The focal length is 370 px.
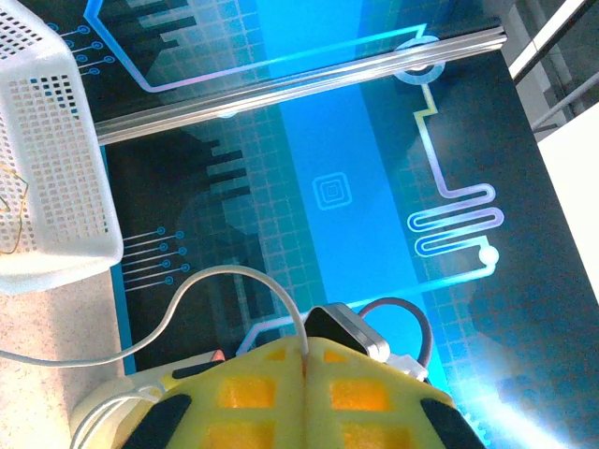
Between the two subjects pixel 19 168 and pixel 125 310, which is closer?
pixel 19 168

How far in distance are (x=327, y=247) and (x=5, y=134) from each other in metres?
0.570

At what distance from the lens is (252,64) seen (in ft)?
2.455

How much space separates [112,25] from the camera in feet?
1.899

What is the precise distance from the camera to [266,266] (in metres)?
0.770

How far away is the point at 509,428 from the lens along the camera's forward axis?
27.04 inches

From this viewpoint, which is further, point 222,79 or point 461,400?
point 222,79

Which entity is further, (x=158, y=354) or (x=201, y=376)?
(x=158, y=354)

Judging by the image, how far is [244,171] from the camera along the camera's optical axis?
0.812m

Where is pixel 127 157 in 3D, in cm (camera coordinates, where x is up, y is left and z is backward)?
(15.2, 39.4, -83.2)

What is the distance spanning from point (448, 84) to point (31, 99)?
801 millimetres

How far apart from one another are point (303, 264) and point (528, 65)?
2.267 m

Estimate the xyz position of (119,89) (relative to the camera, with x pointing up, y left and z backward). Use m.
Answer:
(0.271, 0.362, -0.726)

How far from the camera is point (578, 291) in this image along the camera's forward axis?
0.722 metres

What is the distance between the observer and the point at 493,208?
2.505ft

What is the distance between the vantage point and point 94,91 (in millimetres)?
713

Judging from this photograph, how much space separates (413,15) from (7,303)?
831 millimetres
